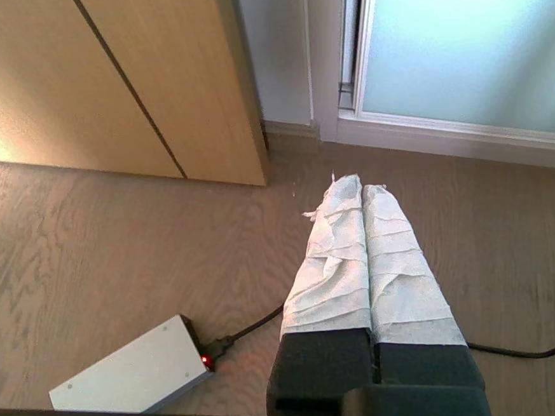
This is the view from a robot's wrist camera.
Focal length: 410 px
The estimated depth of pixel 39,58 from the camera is 56.4 cm.
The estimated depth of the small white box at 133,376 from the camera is 64.7 cm.
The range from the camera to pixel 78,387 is 65.0 cm.
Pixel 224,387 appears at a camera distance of 67.9 cm.
